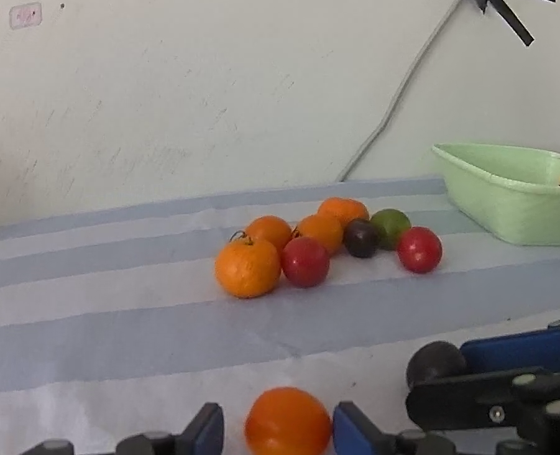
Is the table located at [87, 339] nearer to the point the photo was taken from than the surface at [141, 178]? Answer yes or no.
yes

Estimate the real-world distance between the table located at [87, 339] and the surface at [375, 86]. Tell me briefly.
Close to 40.4 cm.

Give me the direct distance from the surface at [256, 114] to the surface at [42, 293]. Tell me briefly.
About 29.0 cm apart.

